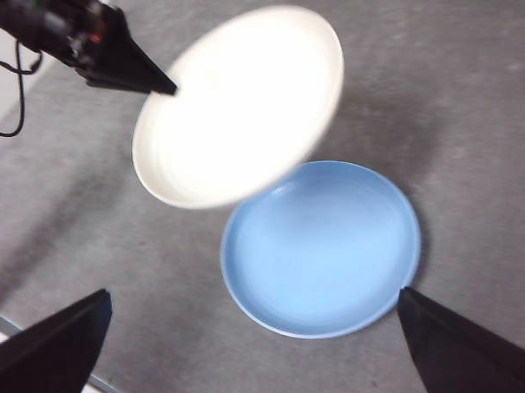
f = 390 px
where's the white plate at (259, 81) from the tool tip, lateral vertical and depth
Answer:
0.5 cm to the right, 4.9 cm up and 27.7 cm forward, relative to the hand.
am i left of the blue plate at (319, 252)
True or false?
Answer:
True
How much more must the gripper move forward for its fingers to be level with the blue plate at (319, 252)?
Answer:
26.5 cm along the approach axis.
